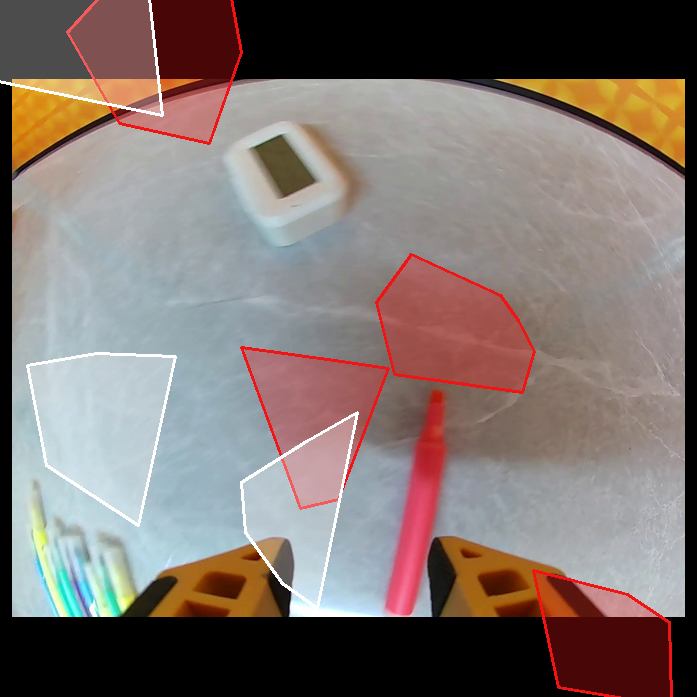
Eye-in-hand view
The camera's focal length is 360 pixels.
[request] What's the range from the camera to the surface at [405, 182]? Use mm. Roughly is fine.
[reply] 198
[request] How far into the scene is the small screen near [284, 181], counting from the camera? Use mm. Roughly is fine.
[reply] 177
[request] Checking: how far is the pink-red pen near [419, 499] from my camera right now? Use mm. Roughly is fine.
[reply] 155
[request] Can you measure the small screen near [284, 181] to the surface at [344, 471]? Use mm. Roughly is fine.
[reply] 161
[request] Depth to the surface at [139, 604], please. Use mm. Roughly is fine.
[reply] 46
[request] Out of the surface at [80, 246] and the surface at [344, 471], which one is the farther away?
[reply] surface at [80, 246]
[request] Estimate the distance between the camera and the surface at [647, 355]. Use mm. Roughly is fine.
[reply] 166
